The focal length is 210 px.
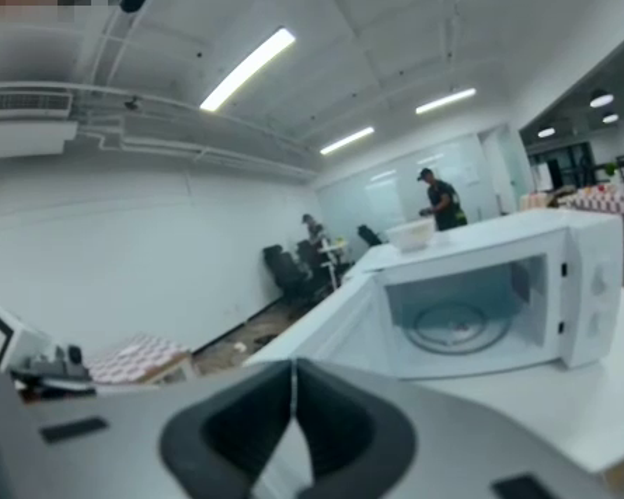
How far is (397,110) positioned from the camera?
4.561 metres

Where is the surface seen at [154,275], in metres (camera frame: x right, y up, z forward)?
(-2.031, -0.328, 2.303)

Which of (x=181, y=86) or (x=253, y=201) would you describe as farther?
(x=253, y=201)

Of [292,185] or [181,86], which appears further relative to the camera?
[292,185]

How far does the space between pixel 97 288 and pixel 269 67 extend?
384.1 cm

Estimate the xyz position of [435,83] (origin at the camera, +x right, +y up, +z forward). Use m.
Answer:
(2.764, 3.636, 3.653)

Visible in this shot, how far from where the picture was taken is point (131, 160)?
7.307 feet

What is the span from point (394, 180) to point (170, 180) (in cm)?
481.8

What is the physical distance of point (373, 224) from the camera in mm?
5417

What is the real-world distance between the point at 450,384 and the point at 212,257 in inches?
130.30

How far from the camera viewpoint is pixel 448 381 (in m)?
0.336

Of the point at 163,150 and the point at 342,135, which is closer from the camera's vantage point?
the point at 163,150

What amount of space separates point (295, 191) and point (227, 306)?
3397 mm

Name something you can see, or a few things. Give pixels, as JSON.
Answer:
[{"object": "open microwave", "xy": [498, 306]}]

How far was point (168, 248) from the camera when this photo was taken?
8.307 ft

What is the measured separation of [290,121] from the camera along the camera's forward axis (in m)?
4.444

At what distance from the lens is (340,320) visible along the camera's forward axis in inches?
9.73

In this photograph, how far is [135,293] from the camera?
2.049 metres
